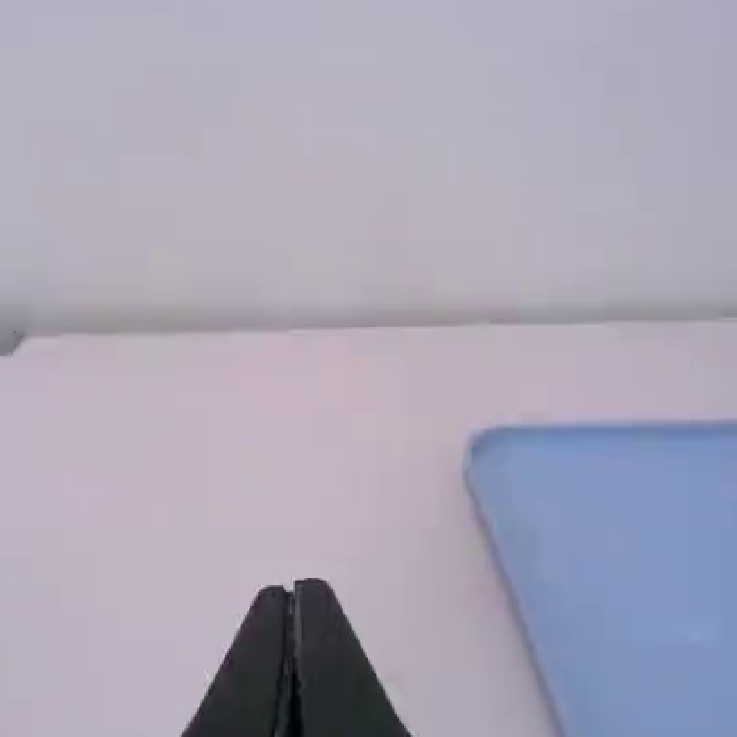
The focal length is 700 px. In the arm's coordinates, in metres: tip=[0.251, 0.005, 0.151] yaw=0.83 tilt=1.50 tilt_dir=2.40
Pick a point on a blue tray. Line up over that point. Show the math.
Blue tray: at (694, 589)
Spot straight below the gripper: below the image
Error right in the image ≈ 0.190 m
Error up in the image ≈ 0.173 m
Image right, in the arm's axes = (cos(yaw), sin(yaw)) = (cos(0.83), sin(0.83)) = (0.675, 0.738)
Image up, in the arm's axes = (-sin(yaw), cos(yaw)) = (-0.738, 0.675)
Move = error right × image right + error up × image up = 0.190 × (0.675, 0.738) + 0.173 × (-0.738, 0.675) = (0.001, 0.257) m
New position = tip + move = (0.251, 0.005) + (0.001, 0.257) = (0.252, 0.262) m
Distance to move = √(0.001² + 0.257²) = 0.257 m
Lined up before the move (within 0.02 m)? 0.257 ≥ 0.02, so no
